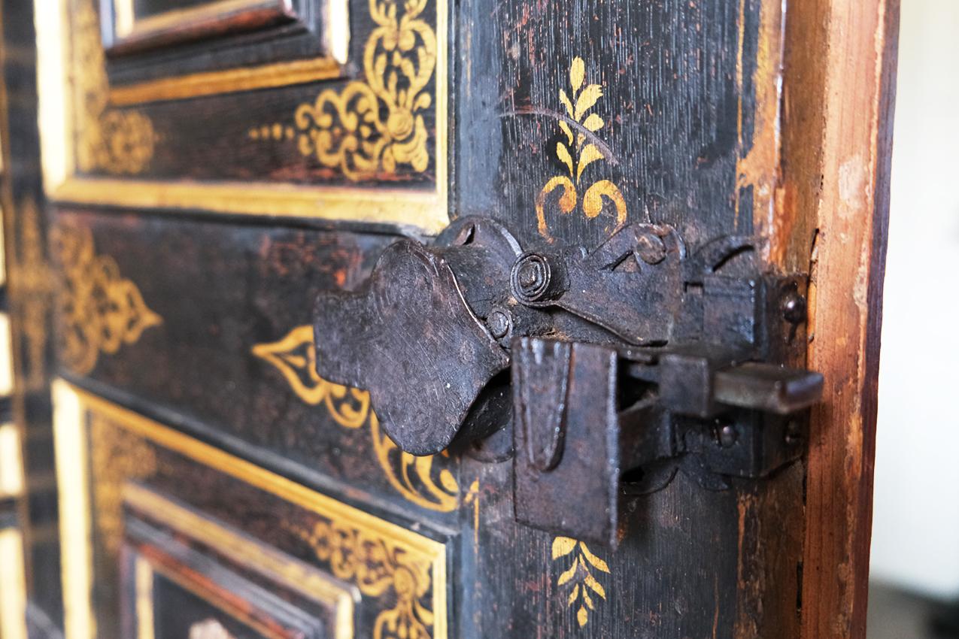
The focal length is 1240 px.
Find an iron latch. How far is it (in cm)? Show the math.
Location: (579, 363)
Opposite edges: (318, 336), (821, 386)
Apparent size = √((821 − 318)² + (386 − 336)²) = 505 px
Real size ≈ 20.0 cm
Distance from the camera = focal length × real size ÷ apparent size = 1240 × 20.0 ÷ 505 = 49.1 cm
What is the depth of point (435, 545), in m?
0.61
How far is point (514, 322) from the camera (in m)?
0.52
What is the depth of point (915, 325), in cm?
59.3
